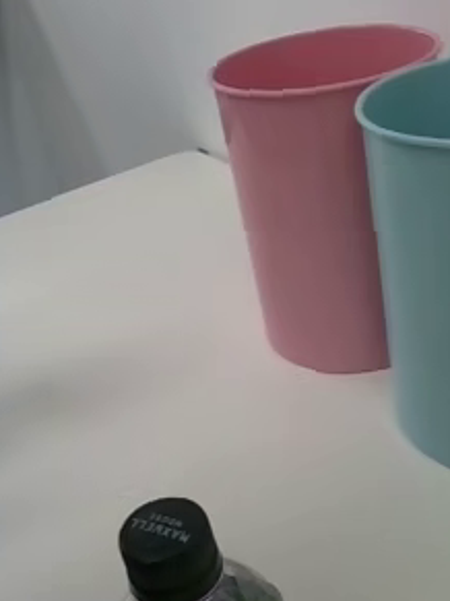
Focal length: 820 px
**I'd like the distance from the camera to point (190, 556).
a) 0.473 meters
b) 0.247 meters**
b

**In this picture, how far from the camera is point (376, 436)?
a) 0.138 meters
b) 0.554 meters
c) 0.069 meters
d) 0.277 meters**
b

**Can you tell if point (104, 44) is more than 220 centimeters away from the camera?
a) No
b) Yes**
a

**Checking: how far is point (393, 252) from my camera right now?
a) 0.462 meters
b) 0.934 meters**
a

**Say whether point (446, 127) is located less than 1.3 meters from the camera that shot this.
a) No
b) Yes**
b

